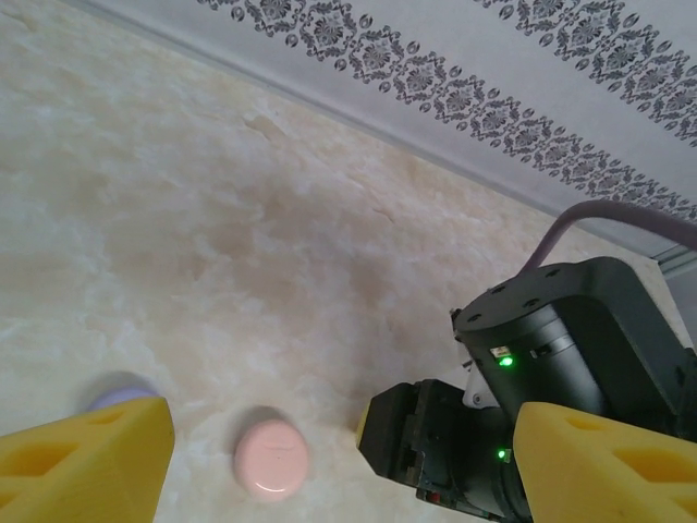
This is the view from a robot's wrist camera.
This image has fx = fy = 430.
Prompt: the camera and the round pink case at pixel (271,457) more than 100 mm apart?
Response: Yes.

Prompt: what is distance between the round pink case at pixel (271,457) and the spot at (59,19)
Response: 412 mm.

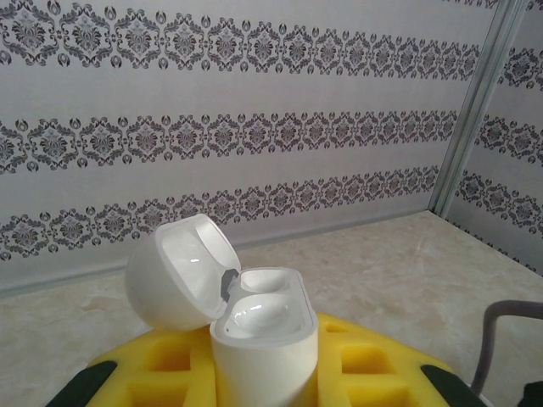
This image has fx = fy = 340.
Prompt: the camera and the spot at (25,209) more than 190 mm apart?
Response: Yes.

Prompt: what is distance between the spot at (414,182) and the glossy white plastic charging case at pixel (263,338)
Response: 825 mm.

